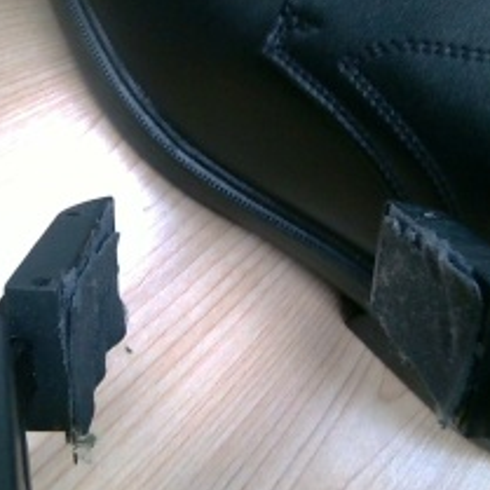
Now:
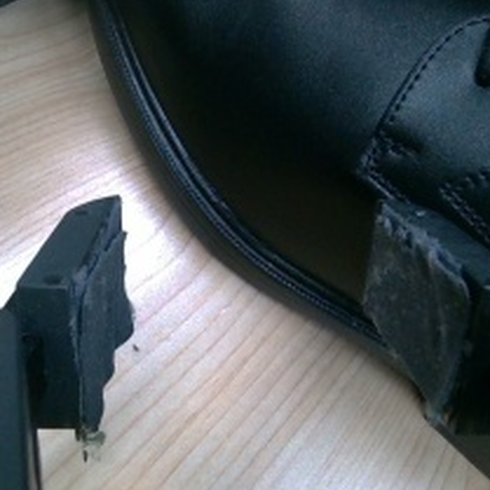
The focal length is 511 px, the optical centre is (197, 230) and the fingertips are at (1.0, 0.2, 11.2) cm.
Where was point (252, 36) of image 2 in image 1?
out of view
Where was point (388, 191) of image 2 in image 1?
[291, 68]
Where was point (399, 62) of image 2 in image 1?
out of view
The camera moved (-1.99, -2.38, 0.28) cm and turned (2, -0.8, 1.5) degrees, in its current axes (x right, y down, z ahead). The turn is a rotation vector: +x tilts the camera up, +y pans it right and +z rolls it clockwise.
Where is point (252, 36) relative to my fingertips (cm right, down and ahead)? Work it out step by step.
Match in image 1: out of view, so can't triangulate
Estimated depth ≈ 13.7 cm
Right of the camera = (x - centre x) · depth / focal length = (252 - 197) · 13.7 / 511 = 1.5 cm
Down from the camera = (y - centre y) · depth / focal length = (36 - 230) · 13.7 / 511 = -5.2 cm
From the fingertips = (right, down, depth) - fingertips = (1.5, -5.2, 13.7) - (1.0, 0.2, 11.2) = (0.5, -5.4, 2.5) cm
Between the fingers? no
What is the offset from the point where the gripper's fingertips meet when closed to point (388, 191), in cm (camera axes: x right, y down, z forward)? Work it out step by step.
Match in image 1: (291, 68)
Lens distortion: small
Corrected for the turn = (291, 68) rotated by (-2, 0.8, -1.5) degrees = (293, 85)
Shift in y = 85 - 191 = -106 px
Pixels from centre = 85 - 230 = -145 px
Depth = (focal length · move down - pixels from centre · move ahead) / shift = (511 · (-2.38) - (-145) · 0.28) / (-106) = (-1216.18 - (-40.6)) / (-106) = -1175.58 / (-106) = 11.1 cm
Right of the camera = (x - centre x) · depth / focal length = (388 - 197) · 11.1 / 511 = 4.1 cm
Down from the camera = (y - centre y) · depth / focal length = (191 - 230) · 11.1 / 511 = -0.8 cm
From the fingertips = (right, down, depth) - fingertips = (4.1, -0.8, 11.1) - (1.0, 0.2, 11.2) = (3.1, -1.0, -0.1) cm
Between the fingers? maybe
